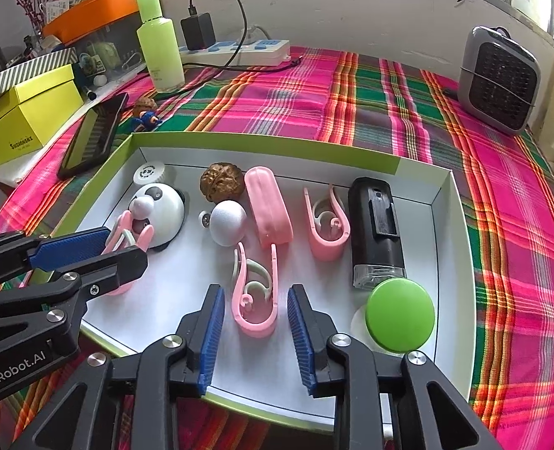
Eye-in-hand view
Ranking the spot at (295, 376) and the spot at (183, 143) by distance from the camera, which comes out farther?
A. the spot at (183, 143)
B. the spot at (295, 376)
A

How far away from the viewer does the spot at (236, 18) sit?
A. 418 mm
B. 1578 mm
C. 215 mm
D. 812 mm
A

Which has more distance from the camera: the spot at (74, 177) or the spot at (340, 427)?
A. the spot at (74, 177)
B. the spot at (340, 427)
A

Do you think the spot at (274, 17) or the spot at (220, 65) is closer to the camera?
A. the spot at (220, 65)
B. the spot at (274, 17)
A

